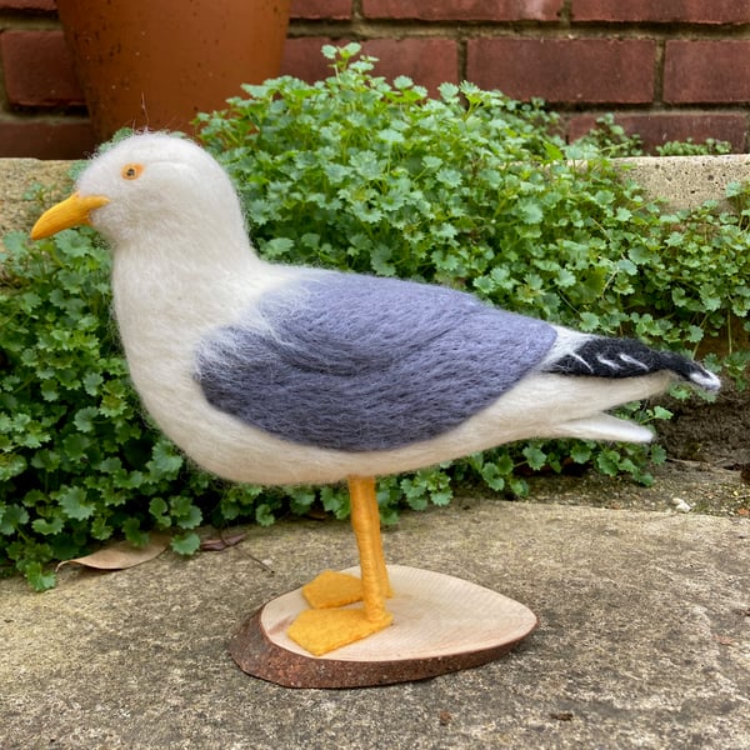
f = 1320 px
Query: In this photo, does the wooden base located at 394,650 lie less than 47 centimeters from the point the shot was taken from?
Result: No
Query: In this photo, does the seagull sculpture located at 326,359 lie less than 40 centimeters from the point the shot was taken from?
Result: No
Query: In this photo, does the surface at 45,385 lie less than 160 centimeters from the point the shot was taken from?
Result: Yes
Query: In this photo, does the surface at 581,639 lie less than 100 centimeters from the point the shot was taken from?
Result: Yes
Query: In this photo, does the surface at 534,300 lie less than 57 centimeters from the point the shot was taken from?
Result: No
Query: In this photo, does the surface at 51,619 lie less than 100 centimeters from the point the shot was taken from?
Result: Yes
